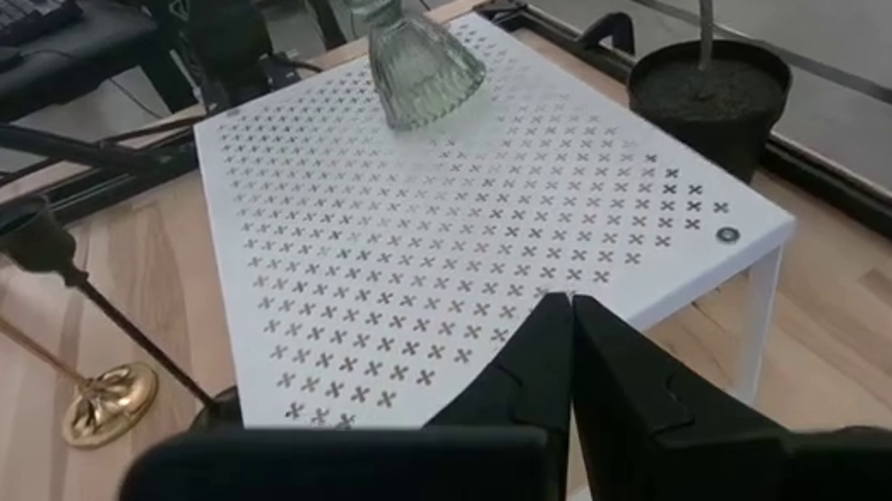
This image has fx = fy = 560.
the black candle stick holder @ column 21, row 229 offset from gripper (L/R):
left 23.3 cm
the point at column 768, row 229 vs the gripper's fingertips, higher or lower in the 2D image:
higher
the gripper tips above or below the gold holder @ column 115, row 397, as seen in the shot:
above
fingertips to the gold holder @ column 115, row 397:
left 31.3 cm; down 21.1 cm; forward 24.2 cm
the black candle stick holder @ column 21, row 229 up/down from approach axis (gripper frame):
down 3.4 cm
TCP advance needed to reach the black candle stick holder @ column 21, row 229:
13.2 cm
